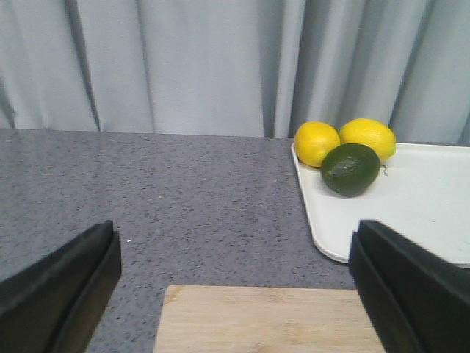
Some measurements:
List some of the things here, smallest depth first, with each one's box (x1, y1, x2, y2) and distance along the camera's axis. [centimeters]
1. wooden cutting board: [154, 285, 385, 353]; 30.1 cm
2. green avocado: [321, 143, 381, 197]; 45.3 cm
3. white tray: [292, 143, 470, 267]; 49.9 cm
4. yellow lemon: [294, 121, 341, 167]; 51.7 cm
5. yellow lemon: [339, 118, 396, 162]; 52.3 cm
6. white curtain: [0, 0, 470, 144]; 56.0 cm

